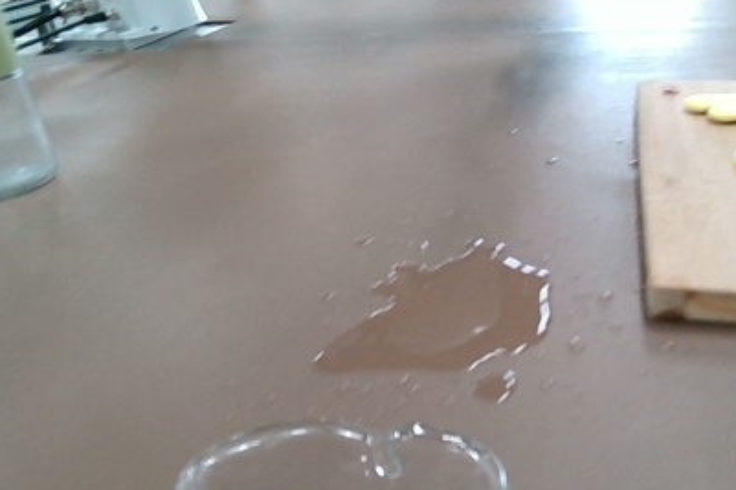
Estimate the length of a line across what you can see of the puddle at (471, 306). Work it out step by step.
Physical size ≈ 11.3 cm
Edge pixels: (327, 347), (550, 284)
Size in the image = √((550 - 327)² + (347 - 284)²) = 232 px
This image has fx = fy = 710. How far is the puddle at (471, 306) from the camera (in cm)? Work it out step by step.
Depth = focal length · physical size / size in the image = 710 · 11.3 / 232 = 34.6 cm
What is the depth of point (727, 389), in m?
0.269
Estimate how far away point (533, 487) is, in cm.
23.6
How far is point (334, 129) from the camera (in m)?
0.597
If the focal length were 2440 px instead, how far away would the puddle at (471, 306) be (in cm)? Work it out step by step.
Depth = focal length · physical size / size in the image = 2440 · 11.3 / 232 = 118.8 cm
